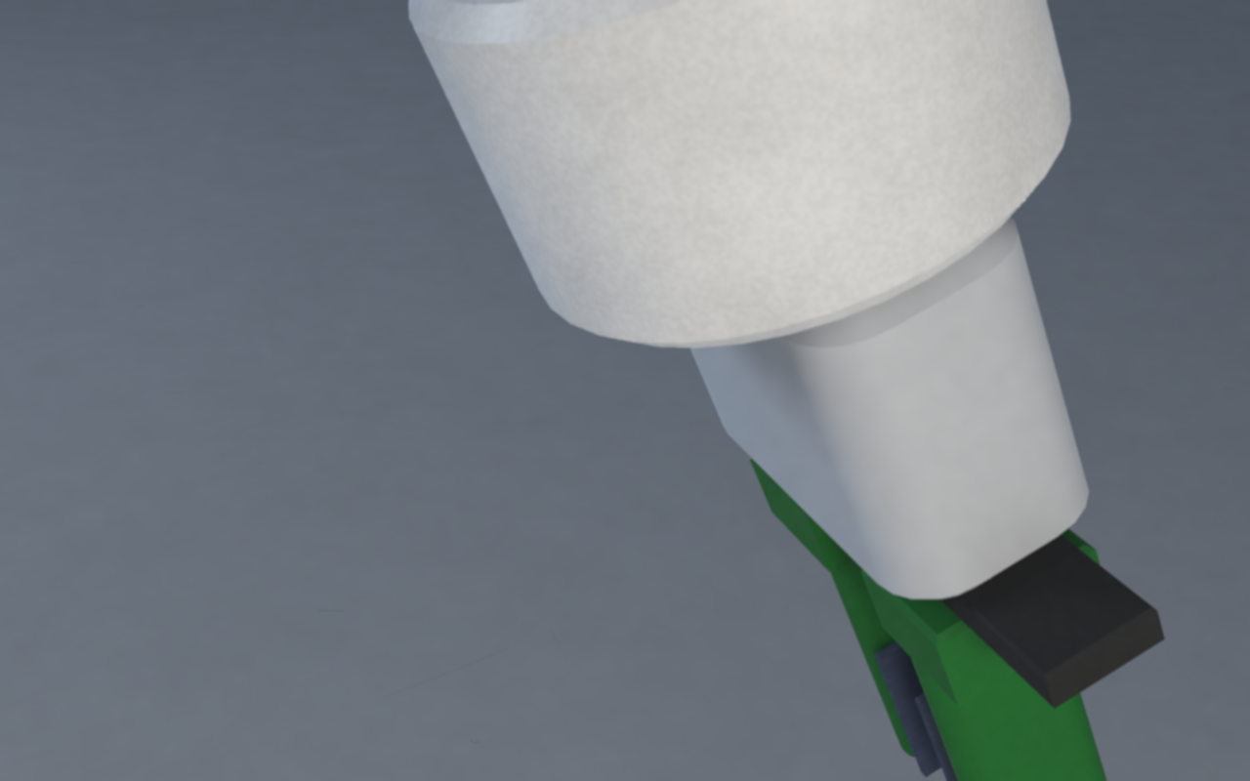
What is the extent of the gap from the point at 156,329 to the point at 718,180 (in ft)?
3.701

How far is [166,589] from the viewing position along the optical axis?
0.847 metres

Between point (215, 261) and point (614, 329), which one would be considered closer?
point (614, 329)

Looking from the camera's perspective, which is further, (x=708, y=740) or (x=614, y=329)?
(x=708, y=740)

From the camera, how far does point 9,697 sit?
0.748 metres

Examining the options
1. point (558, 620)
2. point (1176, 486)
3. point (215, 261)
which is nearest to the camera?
point (558, 620)

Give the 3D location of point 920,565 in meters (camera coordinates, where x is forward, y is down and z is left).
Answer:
(0.195, 0.022, -0.037)

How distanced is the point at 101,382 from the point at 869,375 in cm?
102.7

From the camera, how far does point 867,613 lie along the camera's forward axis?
0.249 m

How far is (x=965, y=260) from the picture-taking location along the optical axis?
7.01 inches

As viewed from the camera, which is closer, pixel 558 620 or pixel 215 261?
pixel 558 620

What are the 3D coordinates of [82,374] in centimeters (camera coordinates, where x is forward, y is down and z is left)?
(113.5, -1.2, 39.8)

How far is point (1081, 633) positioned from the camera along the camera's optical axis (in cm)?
18.8

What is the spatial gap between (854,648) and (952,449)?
63.0cm

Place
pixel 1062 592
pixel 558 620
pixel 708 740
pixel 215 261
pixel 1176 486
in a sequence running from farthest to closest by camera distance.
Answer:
pixel 215 261, pixel 1176 486, pixel 558 620, pixel 708 740, pixel 1062 592

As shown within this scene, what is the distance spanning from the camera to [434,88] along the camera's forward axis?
6.935ft

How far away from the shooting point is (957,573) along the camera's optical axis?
0.195 meters

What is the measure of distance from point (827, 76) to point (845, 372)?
0.037m

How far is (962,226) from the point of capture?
0.560ft

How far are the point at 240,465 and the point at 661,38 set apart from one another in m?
0.880

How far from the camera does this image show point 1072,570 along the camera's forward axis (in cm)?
19.7

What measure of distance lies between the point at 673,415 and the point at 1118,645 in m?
0.890

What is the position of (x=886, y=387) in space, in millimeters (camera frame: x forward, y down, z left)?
(179, 0, -30)
